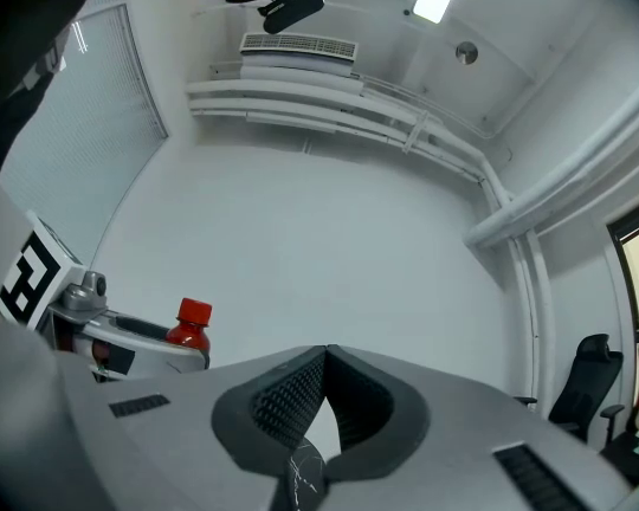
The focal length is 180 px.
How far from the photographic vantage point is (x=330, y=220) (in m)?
1.253

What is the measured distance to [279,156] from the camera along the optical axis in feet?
4.766

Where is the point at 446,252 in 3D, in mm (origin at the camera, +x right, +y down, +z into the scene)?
(1063, -28, 1295)

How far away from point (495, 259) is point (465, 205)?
67.0 centimetres

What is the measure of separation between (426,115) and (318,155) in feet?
3.200

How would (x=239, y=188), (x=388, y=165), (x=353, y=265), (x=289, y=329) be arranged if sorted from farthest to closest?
(x=388, y=165), (x=239, y=188), (x=353, y=265), (x=289, y=329)

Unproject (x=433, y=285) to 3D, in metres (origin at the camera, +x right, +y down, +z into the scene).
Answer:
(0.841, 0.223, 1.165)

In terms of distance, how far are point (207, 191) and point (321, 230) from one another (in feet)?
3.081

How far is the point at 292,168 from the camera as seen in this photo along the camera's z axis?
1.411 meters

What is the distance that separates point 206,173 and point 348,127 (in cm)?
126.4

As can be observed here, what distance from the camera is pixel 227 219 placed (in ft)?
3.813

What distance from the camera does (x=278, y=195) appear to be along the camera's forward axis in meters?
1.285

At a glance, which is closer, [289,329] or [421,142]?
[289,329]

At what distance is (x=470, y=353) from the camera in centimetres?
98.8

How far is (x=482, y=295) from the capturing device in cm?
118.8

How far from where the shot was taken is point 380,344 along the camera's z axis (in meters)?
0.972

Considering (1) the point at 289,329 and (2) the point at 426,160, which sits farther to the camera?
(2) the point at 426,160

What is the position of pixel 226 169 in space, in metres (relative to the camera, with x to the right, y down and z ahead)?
(-0.780, -0.715, 1.335)

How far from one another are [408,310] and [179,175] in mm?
2094

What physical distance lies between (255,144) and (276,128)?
348 mm

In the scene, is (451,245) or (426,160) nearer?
(451,245)

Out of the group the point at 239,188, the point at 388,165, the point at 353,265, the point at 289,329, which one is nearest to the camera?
the point at 289,329

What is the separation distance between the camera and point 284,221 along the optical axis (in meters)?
1.204
